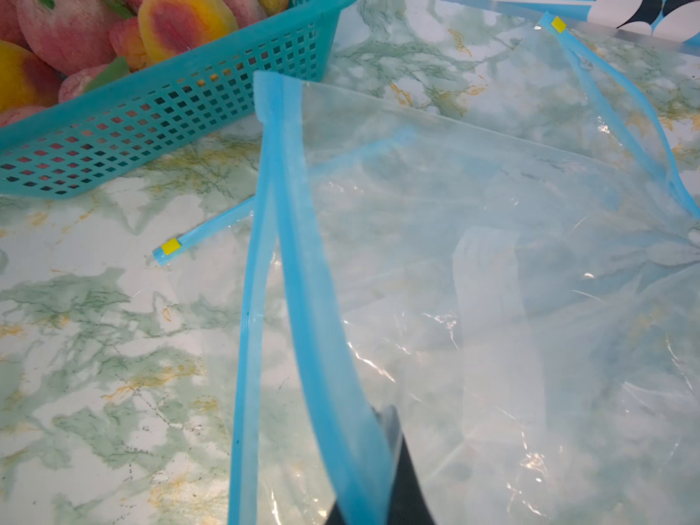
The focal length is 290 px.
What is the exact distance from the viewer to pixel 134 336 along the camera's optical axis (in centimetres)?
26.7

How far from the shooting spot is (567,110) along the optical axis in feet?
1.058

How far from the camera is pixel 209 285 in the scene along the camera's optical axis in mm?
276

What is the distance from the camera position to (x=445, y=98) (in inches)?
12.65

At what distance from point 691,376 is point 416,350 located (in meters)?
0.276

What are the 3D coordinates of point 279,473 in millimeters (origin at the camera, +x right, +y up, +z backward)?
(-56, -161, -248)

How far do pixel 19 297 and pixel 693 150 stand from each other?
0.706 meters

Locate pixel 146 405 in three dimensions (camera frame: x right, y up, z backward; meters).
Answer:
(-0.167, -0.110, -0.256)

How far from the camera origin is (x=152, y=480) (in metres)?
0.247

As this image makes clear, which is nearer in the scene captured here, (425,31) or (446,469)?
(446,469)

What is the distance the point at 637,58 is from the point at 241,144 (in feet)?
1.617

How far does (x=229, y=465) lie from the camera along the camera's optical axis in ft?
0.816

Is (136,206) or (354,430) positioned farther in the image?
(136,206)

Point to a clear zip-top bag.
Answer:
(500, 273)

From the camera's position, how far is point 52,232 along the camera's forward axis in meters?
0.282

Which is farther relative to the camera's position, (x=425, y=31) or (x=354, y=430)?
(x=425, y=31)

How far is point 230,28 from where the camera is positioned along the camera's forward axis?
0.733 ft

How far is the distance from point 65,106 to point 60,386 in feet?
0.672
